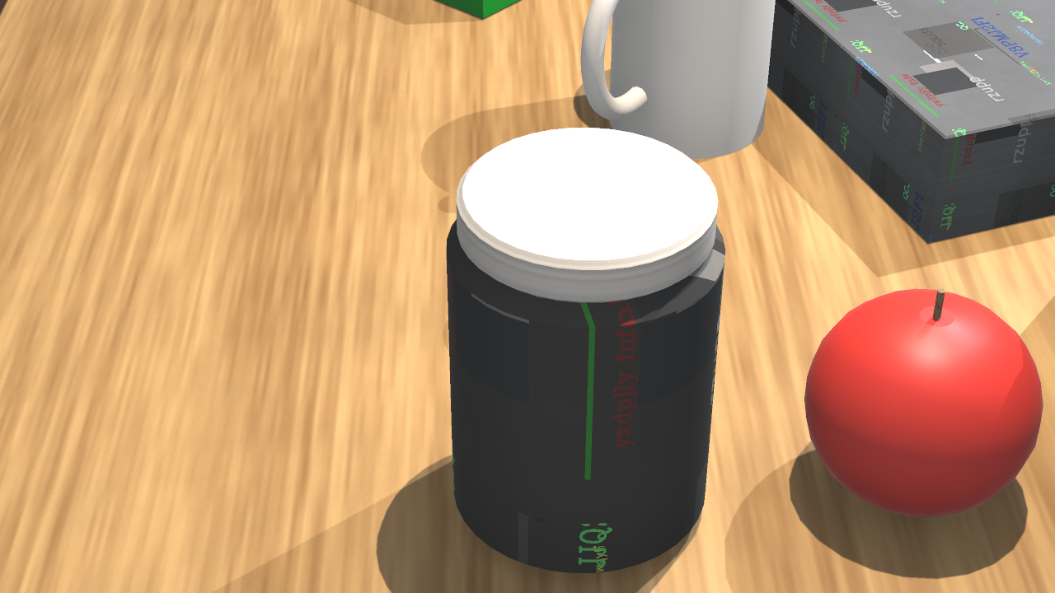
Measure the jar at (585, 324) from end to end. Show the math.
Real size ≈ 14.3 cm
Edge pixels: (585, 128), (585, 572)
Apparent size = 572 − 128 = 444 px
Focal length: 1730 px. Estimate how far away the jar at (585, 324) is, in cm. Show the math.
Depth = focal length × real size ÷ apparent size = 1730 × 14.3 ÷ 444 = 55.7 cm
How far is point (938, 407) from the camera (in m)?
0.546
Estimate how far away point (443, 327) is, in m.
0.678
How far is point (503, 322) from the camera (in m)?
0.512
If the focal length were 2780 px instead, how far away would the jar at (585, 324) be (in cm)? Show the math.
Depth = focal length × real size ÷ apparent size = 2780 × 14.3 ÷ 444 = 89.5 cm
